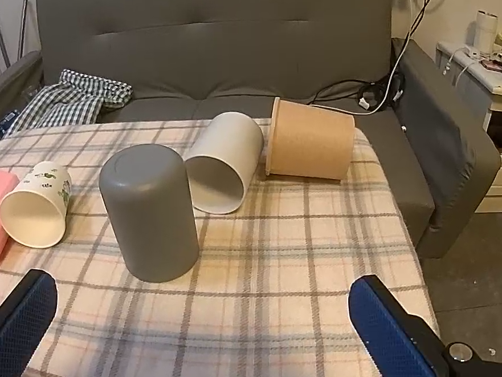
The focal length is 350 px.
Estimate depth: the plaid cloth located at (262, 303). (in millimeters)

264 mm

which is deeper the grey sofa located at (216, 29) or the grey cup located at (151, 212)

the grey sofa

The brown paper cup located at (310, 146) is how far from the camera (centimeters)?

34 cm

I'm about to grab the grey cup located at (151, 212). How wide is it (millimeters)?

64 mm

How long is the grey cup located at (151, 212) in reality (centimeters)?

12 cm

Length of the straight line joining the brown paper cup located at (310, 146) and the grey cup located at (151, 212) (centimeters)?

18 cm

